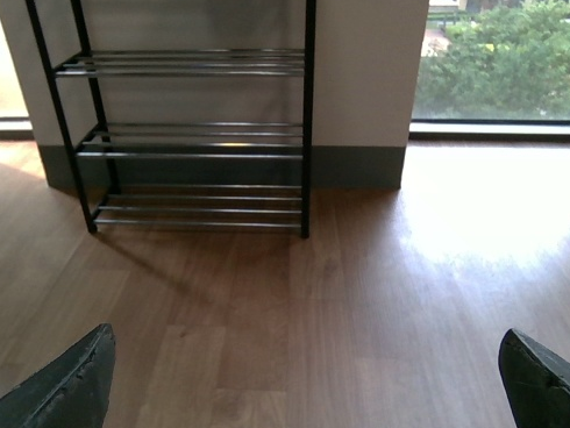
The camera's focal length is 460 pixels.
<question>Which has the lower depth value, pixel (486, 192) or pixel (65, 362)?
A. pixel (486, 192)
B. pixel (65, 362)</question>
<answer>B.</answer>
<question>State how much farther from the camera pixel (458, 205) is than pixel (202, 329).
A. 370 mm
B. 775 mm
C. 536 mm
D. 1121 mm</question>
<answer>A.</answer>
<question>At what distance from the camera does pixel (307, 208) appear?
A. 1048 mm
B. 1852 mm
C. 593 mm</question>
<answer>A.</answer>
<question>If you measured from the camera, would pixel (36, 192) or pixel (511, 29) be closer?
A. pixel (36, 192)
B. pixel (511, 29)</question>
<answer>A.</answer>
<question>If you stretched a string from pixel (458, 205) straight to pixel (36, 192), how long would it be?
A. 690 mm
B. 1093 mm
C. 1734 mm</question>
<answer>B.</answer>
